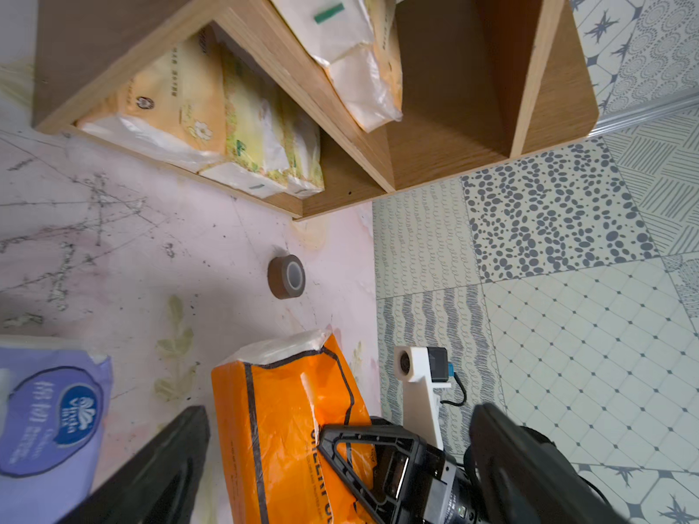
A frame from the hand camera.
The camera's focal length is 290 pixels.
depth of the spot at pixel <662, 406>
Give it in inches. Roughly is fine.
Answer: Its depth is about 22 in.
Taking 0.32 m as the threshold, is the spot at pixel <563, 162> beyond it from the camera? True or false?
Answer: true
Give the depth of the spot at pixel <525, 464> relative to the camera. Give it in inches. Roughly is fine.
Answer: 3 in or so.
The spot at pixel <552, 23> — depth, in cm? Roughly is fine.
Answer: Approximately 17 cm.
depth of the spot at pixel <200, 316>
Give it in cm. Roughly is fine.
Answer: It's 29 cm away.
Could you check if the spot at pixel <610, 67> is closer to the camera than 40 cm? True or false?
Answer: false
